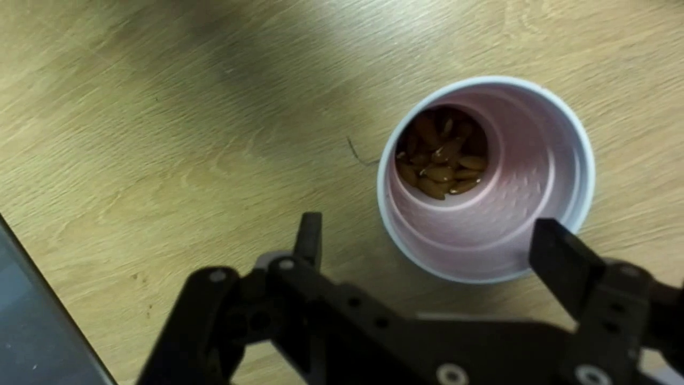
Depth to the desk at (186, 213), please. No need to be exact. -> Approximately 32 cm.
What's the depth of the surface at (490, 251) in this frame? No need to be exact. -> Approximately 22 cm.
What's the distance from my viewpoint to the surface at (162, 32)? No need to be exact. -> Approximately 29 cm.
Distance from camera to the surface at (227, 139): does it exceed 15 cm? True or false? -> True.
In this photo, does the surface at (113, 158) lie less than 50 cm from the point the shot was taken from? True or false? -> True.
